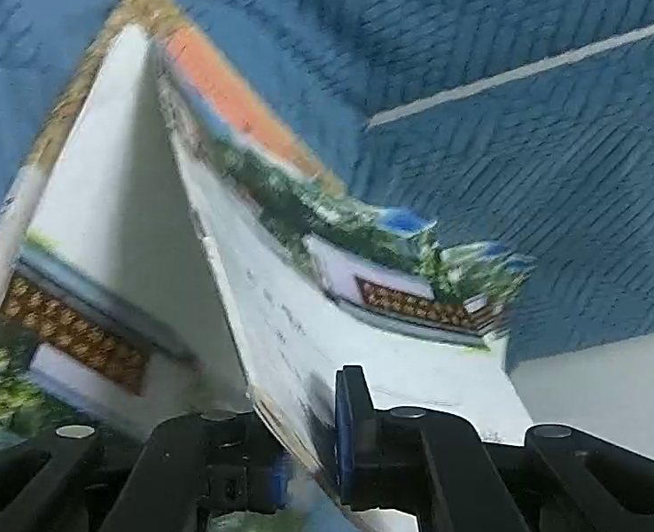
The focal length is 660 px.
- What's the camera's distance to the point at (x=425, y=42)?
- 42.9cm
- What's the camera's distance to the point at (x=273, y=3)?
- 39.6cm
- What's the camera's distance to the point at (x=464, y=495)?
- 7.9cm
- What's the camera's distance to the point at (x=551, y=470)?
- 8.4cm
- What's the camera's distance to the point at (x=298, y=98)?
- 41.5cm
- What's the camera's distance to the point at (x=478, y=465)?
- 8.8cm
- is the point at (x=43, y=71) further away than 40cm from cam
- no
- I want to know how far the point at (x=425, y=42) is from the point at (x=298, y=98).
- 9.7cm
